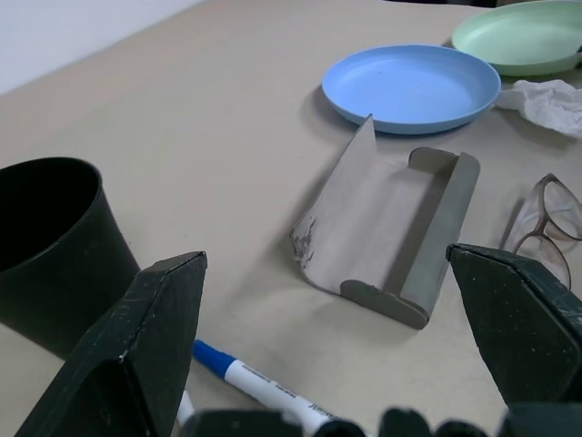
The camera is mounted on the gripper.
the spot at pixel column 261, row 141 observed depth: 36.0 centimetres
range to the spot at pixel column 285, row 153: 34.3 centimetres
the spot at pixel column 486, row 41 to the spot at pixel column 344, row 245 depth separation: 20.0 centimetres
